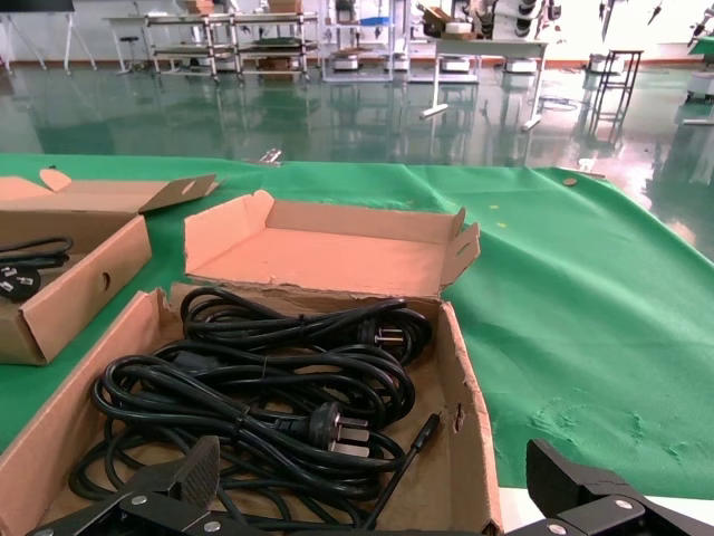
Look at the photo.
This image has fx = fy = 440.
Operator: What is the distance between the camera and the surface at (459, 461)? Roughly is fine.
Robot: Depth: 24 centimetres.
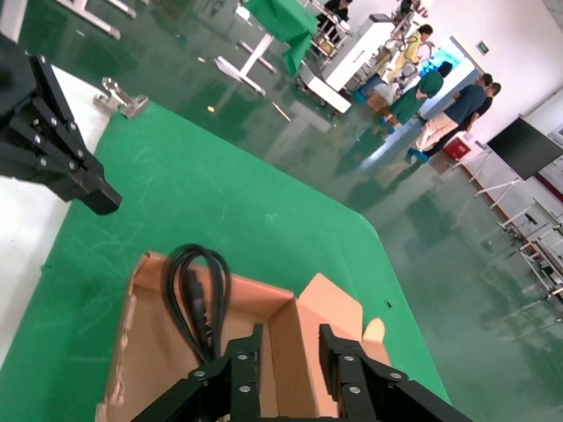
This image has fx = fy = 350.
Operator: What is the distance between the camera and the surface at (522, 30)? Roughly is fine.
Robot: Depth: 536 centimetres.
